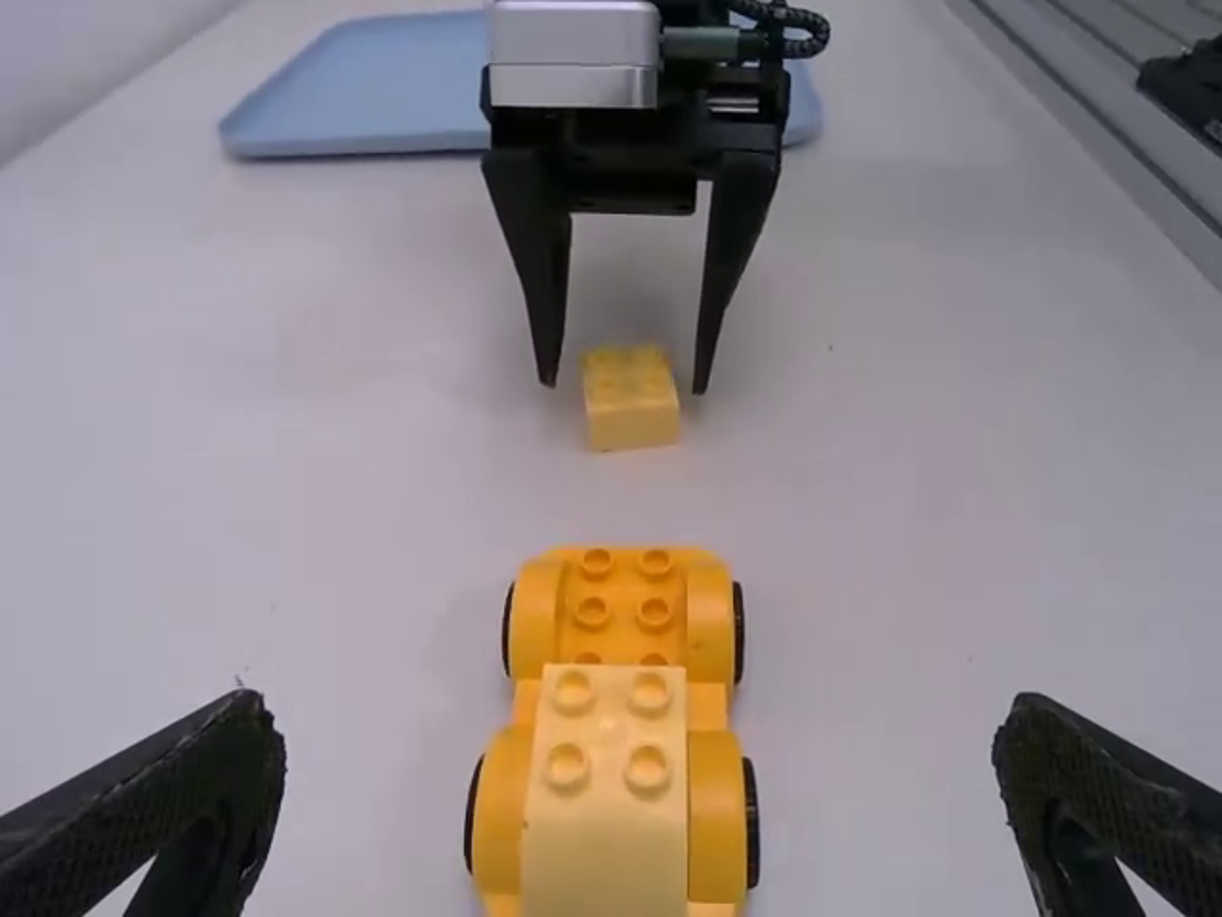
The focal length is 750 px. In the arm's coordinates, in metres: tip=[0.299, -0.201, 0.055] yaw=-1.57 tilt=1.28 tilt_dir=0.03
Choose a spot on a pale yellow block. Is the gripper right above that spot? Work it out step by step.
Pale yellow block: at (608, 784)
Where the gripper would land: (665, 895)
Error right in the image ≈ -0.010 m
Error up in the image ≈ 0.018 m
Image right, in the arm's axes = (cos(yaw), sin(yaw)) = (cos(-1.57), sin(-1.57)) = (0.001, -1.000)
Image up, in the arm's axes = (-sin(yaw), cos(yaw)) = (1.000, 0.001)
Move = error right × image right + error up × image up = -0.010 × (0.001, -1.000) + 0.018 × (1.000, 0.001) = (0.018, 0.010) m
New position = tip + move = (0.299, -0.201) + (0.018, 0.010) = (0.317, -0.191) m
Distance to move = √(0.018² + 0.010²) = 0.021 m
Lined up (within 0.02 m)? 0.021 ≥ 0.02, so no
